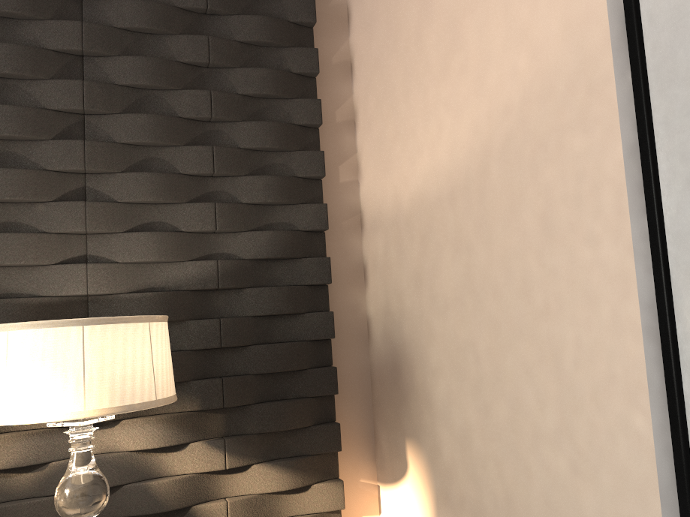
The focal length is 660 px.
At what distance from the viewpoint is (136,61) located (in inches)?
90.5

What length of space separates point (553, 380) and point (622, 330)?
0.85 ft

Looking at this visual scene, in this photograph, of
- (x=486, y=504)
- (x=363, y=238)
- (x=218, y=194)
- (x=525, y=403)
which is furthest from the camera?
(x=363, y=238)

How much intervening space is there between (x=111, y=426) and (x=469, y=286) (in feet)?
4.04

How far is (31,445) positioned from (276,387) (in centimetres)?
75

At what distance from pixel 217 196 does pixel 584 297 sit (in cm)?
145

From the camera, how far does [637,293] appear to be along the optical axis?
1.16m

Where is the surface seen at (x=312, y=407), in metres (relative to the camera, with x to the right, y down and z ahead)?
(-0.11, 0.53, 2.38)

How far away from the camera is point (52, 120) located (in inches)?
87.3

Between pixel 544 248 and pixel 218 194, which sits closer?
pixel 544 248

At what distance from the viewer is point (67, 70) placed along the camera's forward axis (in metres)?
2.26

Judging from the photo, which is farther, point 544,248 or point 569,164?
point 544,248

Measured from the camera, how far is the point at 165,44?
237 cm

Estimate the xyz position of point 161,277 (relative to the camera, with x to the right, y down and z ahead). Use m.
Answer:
(-0.61, 0.06, 2.28)

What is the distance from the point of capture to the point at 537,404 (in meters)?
1.48

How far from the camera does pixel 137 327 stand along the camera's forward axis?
5.54ft

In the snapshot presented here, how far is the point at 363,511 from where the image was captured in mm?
2468

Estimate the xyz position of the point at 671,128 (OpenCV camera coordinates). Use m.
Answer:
(0.59, -0.24, 1.14)

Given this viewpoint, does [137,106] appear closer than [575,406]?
No

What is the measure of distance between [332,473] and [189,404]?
1.86 ft

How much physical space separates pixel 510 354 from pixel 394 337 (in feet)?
2.45

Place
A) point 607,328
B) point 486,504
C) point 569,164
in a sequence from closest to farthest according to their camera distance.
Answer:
1. point 607,328
2. point 569,164
3. point 486,504

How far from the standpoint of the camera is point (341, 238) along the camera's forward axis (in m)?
2.56
